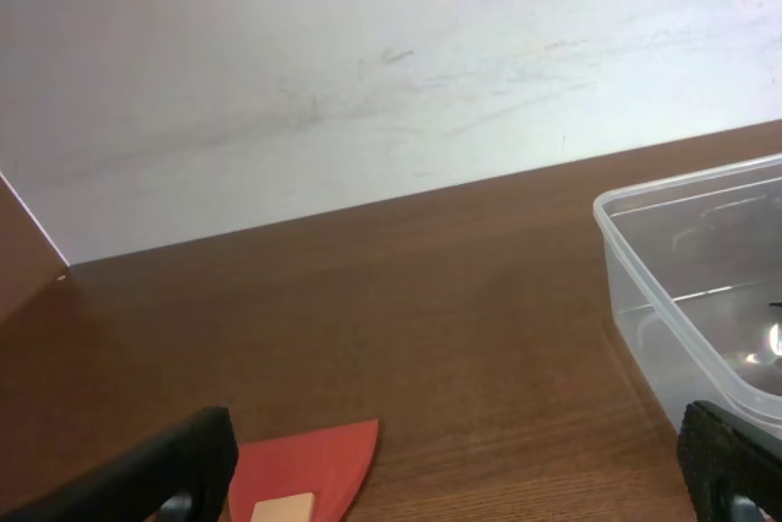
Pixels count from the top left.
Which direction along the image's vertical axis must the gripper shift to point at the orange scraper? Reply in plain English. To be aimed dead at the orange scraper, I should move in my camera view down.
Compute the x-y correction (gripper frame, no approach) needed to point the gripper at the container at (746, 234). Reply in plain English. The in-plane displacement from the gripper axis to the container at (746, 234) amounts to 0.201 metres to the right and 0.055 metres down.
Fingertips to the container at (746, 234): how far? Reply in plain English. Distance from the claw tips to the container is estimated at 0.313 metres.
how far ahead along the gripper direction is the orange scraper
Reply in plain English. In the gripper's forward direction, the gap from the tips to the orange scraper measures 0.132 metres.
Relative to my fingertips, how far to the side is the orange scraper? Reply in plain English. Lining my fingers up with the orange scraper takes a sideways move of 0.088 metres to the left.
